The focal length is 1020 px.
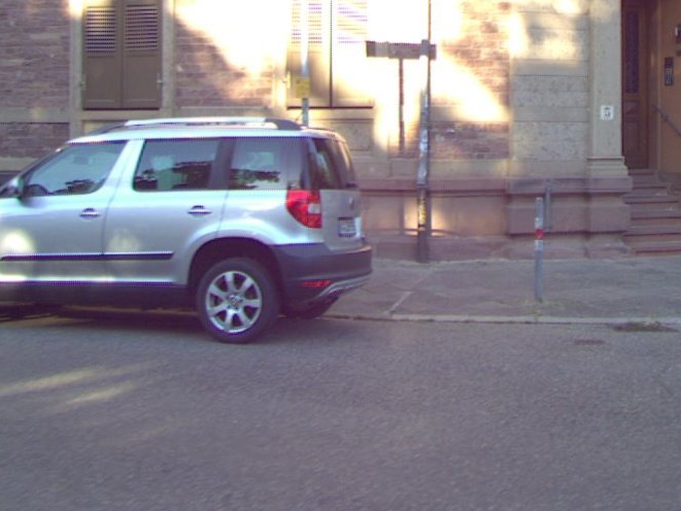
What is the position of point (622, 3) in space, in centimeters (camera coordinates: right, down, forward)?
(401, -343, 1412)

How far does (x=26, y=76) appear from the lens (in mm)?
13418

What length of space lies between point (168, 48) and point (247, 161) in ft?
18.2

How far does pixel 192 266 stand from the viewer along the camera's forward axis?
7.90 metres

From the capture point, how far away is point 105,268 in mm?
8070

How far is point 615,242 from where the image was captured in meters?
12.6

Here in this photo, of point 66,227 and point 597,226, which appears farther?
point 597,226

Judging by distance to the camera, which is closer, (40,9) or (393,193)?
(393,193)

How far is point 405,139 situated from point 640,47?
439 cm

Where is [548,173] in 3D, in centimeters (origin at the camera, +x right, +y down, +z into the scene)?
(252, -95, 1230)

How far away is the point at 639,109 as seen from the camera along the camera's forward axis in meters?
14.4

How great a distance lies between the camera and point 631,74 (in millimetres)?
15091

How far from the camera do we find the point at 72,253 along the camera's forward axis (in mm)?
8081

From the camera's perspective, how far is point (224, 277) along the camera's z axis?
309 inches

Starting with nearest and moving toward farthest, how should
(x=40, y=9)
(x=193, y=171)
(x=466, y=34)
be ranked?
(x=193, y=171) < (x=466, y=34) < (x=40, y=9)

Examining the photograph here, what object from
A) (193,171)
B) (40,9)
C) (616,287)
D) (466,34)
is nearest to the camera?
(193,171)

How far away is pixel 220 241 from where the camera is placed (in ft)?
26.3

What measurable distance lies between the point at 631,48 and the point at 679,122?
1.71m

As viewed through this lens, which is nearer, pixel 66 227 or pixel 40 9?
pixel 66 227

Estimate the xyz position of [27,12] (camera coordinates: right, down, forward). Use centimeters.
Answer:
(-416, -309, 1334)

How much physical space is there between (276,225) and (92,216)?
4.96 feet

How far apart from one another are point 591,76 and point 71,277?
7.09m

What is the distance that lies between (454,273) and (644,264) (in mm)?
2358
